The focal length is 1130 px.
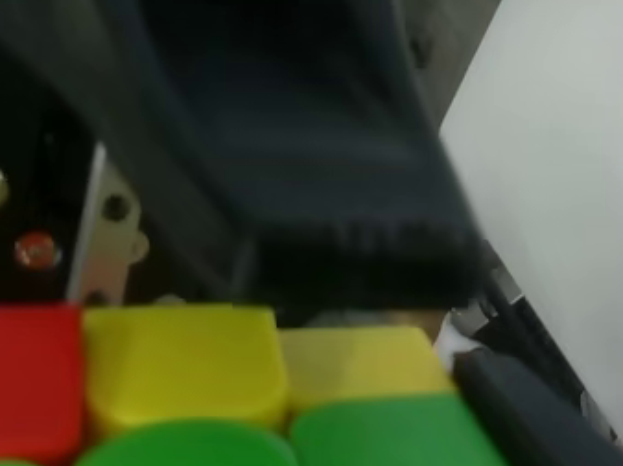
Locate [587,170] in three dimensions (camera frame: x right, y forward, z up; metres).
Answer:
(0.106, 0.429, 0.024)

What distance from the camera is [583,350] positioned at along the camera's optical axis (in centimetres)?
42.9

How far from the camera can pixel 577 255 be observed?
1.410ft

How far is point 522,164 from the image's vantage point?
0.467 m

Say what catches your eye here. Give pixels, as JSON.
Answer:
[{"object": "cube", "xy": [168, 465]}]

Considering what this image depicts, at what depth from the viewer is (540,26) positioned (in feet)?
1.519

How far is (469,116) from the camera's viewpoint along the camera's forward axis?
0.510 m

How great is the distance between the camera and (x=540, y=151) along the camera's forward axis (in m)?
0.456

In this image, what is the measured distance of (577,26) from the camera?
441 millimetres

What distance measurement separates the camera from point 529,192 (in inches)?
18.11

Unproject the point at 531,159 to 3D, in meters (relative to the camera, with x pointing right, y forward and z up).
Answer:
(0.091, 0.461, 0.030)
